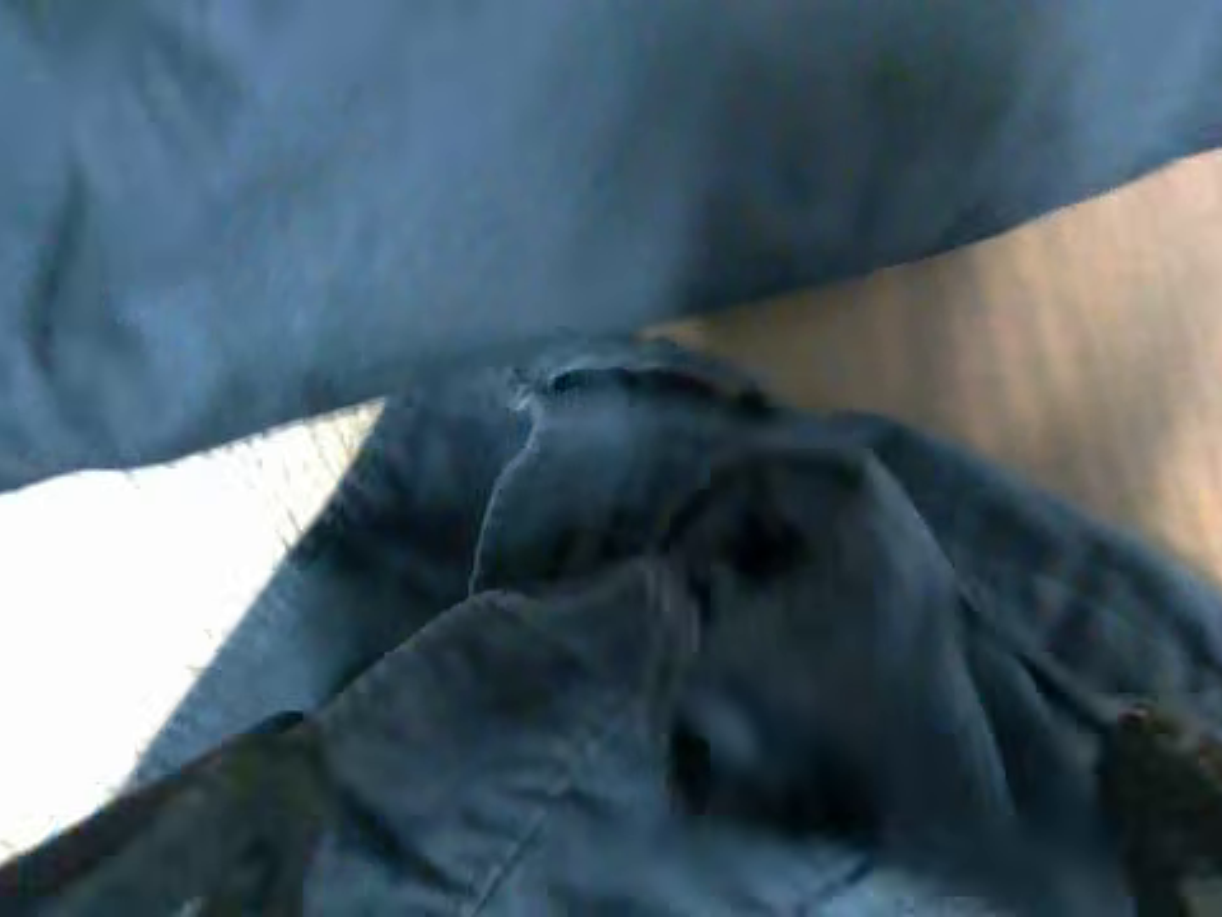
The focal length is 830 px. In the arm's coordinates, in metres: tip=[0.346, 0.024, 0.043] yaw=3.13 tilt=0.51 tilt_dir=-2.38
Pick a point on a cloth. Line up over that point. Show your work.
Cloth: at (645, 576)
Spot straight below the gripper: (602, 629)
Gap right in the image ≈ 0.008 m
Gap up in the image ≈ 0.008 m
Image right, in the arm's axes = (cos(yaw), sin(yaw)) = (cos(3.13), sin(3.13)) = (-1.000, 0.012)
Image up, in the arm's axes = (-sin(yaw), cos(yaw)) = (-0.012, -1.000)
Move = gap right × image right + gap up × image up = 0.008 × (-1.000, 0.012) + 0.008 × (-0.012, -1.000) = (-0.008, -0.008) m
Goal = tip + move = (0.346, 0.024) + (-0.008, -0.008) = (0.338, 0.016) m
Distance to move = √((-0.008)² + (-0.008)²) = 0.011 m
Lined up before the move (within 0.02 m)? 0.011 < 0.02, so yes
